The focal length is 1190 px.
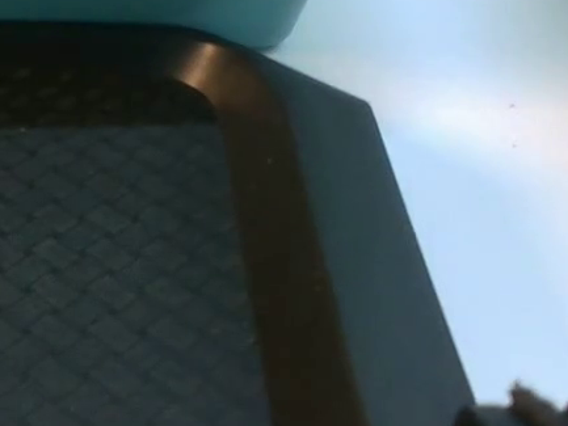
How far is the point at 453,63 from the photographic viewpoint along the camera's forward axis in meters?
0.446

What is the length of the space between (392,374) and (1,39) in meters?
0.183

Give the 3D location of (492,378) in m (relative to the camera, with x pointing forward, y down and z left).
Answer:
(0.328, 0.044, -0.054)

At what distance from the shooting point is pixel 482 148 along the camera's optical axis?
409 millimetres

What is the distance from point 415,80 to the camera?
1.427 ft

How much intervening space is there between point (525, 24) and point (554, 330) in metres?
0.167

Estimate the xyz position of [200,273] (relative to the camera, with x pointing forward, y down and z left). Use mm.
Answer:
(324, 16, 23)

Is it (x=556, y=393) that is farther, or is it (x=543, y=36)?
(x=543, y=36)

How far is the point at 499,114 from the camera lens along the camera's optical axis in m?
0.426

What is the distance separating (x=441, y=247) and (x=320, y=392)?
3.51 inches

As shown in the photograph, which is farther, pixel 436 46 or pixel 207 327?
pixel 436 46

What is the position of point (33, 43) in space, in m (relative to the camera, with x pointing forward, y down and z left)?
(0.394, -0.057, 0.084)

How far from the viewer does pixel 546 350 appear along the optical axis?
340 millimetres

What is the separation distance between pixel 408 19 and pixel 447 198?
0.107 meters

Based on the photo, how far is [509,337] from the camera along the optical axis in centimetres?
34.2

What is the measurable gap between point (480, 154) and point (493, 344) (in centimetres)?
8.8

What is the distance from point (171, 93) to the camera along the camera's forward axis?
39.0 centimetres

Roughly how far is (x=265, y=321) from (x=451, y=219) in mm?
88

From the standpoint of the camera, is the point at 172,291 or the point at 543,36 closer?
the point at 172,291

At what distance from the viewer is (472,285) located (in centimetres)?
35.6

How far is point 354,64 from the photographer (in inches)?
17.19
